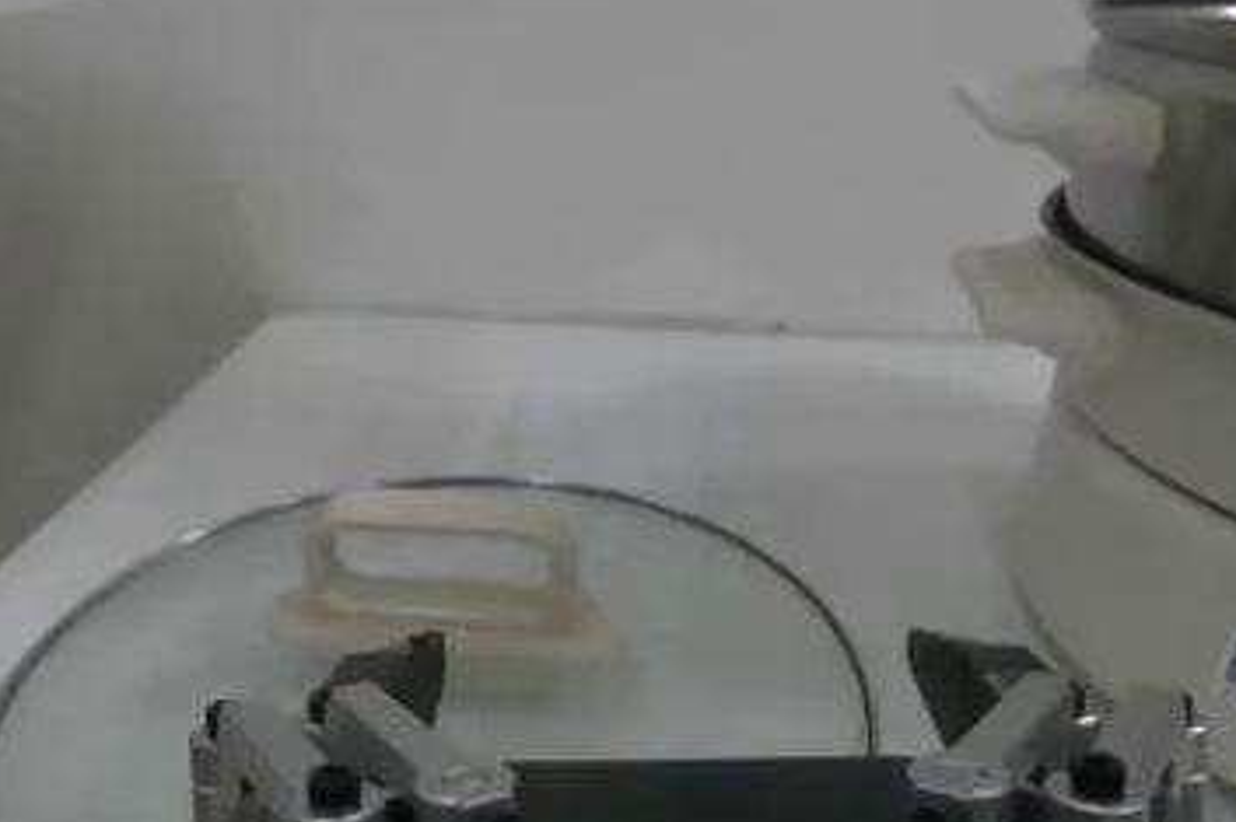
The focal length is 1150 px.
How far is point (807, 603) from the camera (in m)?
0.437
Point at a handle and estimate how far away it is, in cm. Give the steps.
Pixel: (1055, 110)
Edges: (995, 85), (1158, 156)
Size in pixels = √((1158 - 995)² + (156 - 85)²) = 178 px
Real size ≈ 5.5 cm
Depth = focal length × real size / size in pixels = 1150 × 5.5 / 178 = 35.5 cm
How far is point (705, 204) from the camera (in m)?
0.696
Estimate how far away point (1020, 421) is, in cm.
60.3
